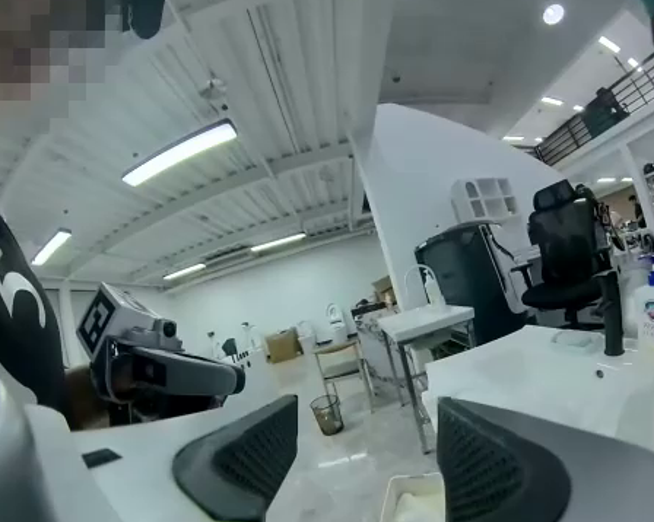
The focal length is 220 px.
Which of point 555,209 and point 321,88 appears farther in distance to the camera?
point 321,88

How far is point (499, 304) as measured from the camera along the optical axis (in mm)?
1332

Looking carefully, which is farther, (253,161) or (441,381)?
(253,161)

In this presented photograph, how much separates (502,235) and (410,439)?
174.3cm

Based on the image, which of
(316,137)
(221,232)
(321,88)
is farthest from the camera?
(221,232)

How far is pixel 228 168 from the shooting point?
8.662 ft

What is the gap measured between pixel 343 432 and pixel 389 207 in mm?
2057

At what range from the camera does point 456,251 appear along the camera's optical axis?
4.825ft

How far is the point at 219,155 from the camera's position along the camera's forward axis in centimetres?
237.3

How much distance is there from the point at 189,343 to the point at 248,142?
5.419 m

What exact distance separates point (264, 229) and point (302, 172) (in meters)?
1.716

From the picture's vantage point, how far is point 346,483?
88.6 cm

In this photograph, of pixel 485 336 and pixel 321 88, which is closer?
pixel 485 336

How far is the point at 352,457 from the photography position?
3.672ft

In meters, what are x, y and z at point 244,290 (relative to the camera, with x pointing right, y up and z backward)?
(-2.087, -0.718, -5.434)

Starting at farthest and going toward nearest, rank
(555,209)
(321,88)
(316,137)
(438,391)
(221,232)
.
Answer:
(221,232) > (316,137) > (321,88) > (555,209) > (438,391)

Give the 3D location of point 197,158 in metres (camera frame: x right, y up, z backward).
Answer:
(-1.466, 1.175, -2.290)

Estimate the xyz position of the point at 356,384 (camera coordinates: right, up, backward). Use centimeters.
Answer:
(33.8, -150.8, -241.0)

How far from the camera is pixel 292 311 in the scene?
5209 mm

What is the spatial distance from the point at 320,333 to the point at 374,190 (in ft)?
12.720

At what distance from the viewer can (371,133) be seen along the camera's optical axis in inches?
87.79

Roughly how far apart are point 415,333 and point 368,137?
2076 millimetres

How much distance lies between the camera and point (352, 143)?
7.534ft
